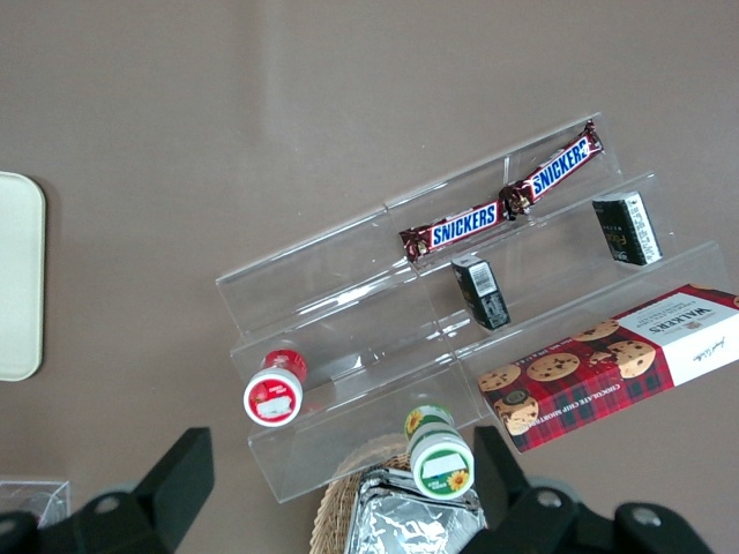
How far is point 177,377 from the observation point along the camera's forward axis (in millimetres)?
586

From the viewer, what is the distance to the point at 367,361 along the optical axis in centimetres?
59.8

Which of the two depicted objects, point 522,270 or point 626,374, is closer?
point 626,374

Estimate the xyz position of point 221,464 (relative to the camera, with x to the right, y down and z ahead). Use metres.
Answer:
(-0.204, 0.251, 0.605)

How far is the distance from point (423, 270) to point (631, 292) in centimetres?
22.4

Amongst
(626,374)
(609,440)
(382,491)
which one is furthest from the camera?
(609,440)

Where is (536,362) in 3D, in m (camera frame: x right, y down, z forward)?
(0.147, 0.082, 0.421)

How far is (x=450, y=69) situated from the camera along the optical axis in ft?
1.825

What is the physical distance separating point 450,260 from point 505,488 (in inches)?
17.76

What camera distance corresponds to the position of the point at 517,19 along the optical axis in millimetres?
553

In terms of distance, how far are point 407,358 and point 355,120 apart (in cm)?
30.5

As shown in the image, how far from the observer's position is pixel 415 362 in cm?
57.8

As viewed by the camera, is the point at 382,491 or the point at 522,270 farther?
the point at 522,270

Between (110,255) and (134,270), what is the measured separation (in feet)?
0.109

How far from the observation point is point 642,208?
0.460 m

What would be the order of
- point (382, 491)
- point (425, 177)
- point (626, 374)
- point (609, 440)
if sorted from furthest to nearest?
point (609, 440), point (425, 177), point (382, 491), point (626, 374)

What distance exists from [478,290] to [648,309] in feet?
0.509

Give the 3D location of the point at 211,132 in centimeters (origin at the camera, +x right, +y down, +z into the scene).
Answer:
(-19.7, -17.0, 55.0)

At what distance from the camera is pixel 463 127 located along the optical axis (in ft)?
1.862

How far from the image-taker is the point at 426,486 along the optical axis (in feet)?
1.131

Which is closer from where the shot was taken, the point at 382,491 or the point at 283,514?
the point at 382,491

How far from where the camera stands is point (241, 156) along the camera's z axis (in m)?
0.555

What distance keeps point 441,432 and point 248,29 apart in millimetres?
489
